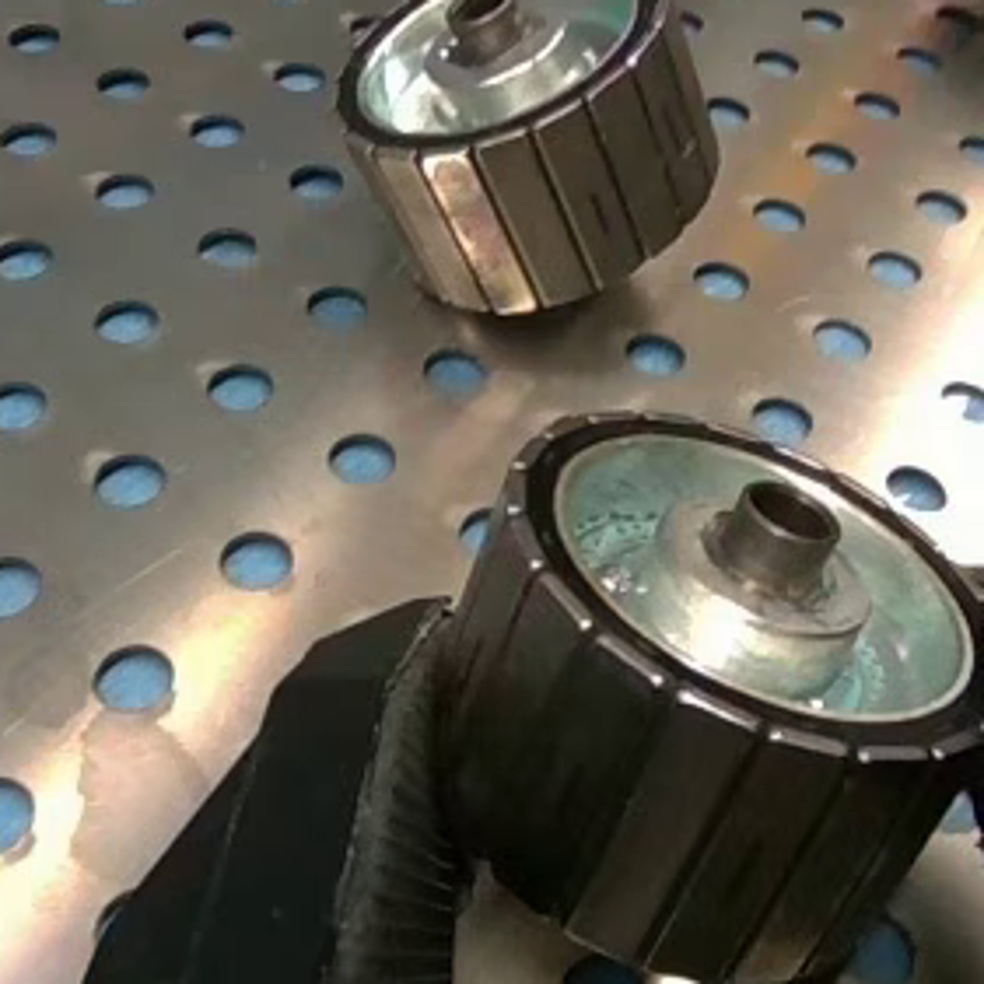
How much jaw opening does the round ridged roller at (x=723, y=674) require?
3.6 cm
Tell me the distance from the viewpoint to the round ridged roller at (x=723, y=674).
8.3 cm
